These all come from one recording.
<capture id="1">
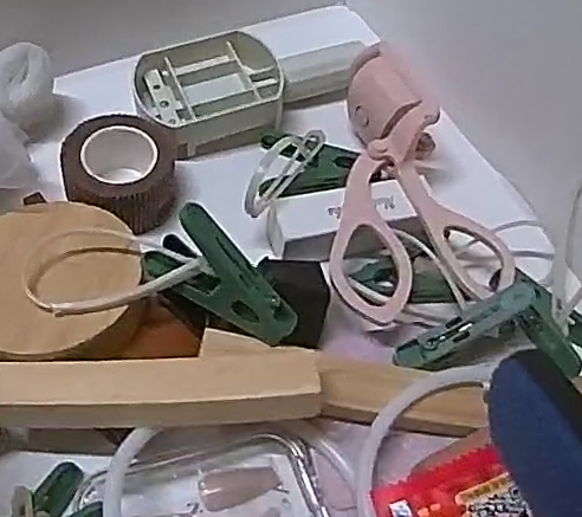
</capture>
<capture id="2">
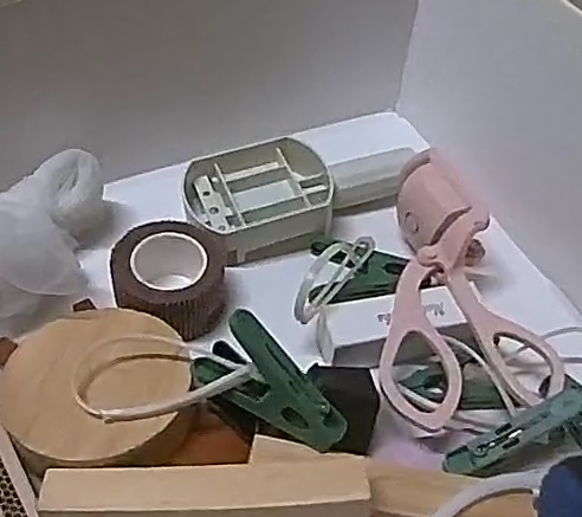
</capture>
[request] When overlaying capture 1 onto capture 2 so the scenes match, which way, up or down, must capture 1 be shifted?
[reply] Down
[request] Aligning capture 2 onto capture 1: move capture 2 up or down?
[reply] Up
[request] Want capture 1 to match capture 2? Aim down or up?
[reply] Up
